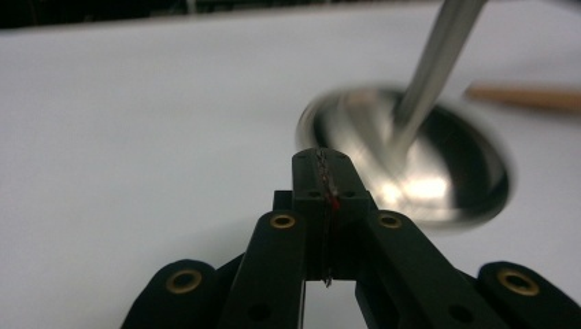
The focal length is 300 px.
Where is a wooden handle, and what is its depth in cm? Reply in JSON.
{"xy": [546, 98], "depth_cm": 23.6}
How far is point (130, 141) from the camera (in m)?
0.192
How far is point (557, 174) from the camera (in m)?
0.198
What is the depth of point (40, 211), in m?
0.151
